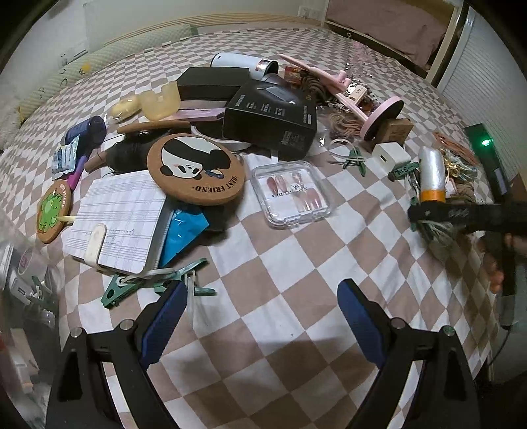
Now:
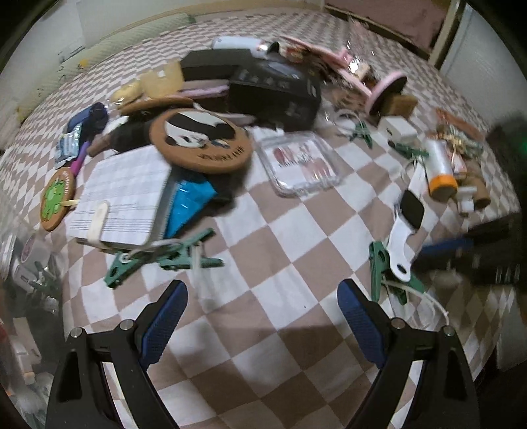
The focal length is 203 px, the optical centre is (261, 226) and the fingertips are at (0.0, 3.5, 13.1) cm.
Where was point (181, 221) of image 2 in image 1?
[175, 251]
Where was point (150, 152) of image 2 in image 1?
[145, 178]
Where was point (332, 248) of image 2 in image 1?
[320, 279]
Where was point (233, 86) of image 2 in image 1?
[229, 112]
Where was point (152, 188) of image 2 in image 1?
[148, 217]
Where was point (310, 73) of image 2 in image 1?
[307, 98]
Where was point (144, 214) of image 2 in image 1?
[140, 243]
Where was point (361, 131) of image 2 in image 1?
[355, 158]
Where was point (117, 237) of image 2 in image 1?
[114, 262]
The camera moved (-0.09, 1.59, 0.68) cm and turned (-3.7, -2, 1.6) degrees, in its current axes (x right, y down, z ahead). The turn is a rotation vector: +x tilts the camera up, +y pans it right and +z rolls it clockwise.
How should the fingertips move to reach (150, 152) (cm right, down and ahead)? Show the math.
In image 1: (145, 178)
Lens distortion: too large to triangulate
Depth by eye ≈ 16.5 cm
Right of the camera ≈ -10.8 cm
Down from the camera ≈ -7.1 cm
Offset = (right, down, depth) - fingertips = (-10.8, -7.1, 16.5) - (0.0, 3.5, 13.1) = (-10.8, -10.6, 3.4) cm
Between the fingers? no
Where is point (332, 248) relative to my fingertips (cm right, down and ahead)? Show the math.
In image 1: (320, 279)
Lens distortion: too large to triangulate
Depth by eye ≈ 16.2 cm
Right of the camera ≈ 6.0 cm
Down from the camera ≈ 1.9 cm
Offset = (right, down, depth) - fingertips = (6.0, 1.9, 16.2) - (0.0, 3.5, 13.1) = (6.0, -1.6, 3.1) cm
Between the fingers? no
